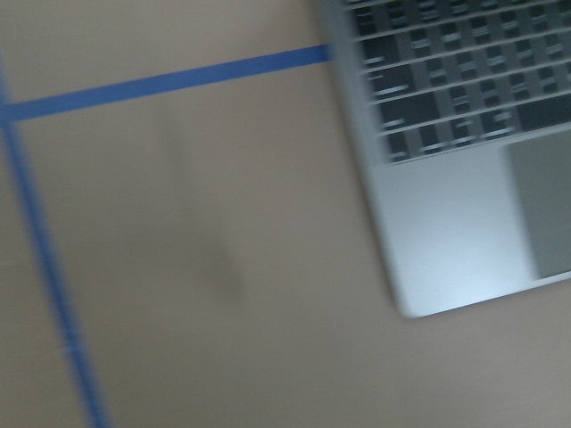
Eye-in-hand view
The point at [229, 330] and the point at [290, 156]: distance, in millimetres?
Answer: 111
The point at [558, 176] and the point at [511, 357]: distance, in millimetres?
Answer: 118
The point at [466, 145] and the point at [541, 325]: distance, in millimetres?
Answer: 129
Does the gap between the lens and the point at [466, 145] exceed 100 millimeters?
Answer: Yes
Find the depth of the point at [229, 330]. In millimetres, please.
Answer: 250
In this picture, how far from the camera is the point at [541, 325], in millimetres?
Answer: 268
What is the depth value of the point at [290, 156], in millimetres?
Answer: 247
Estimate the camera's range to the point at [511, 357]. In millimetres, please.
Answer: 268
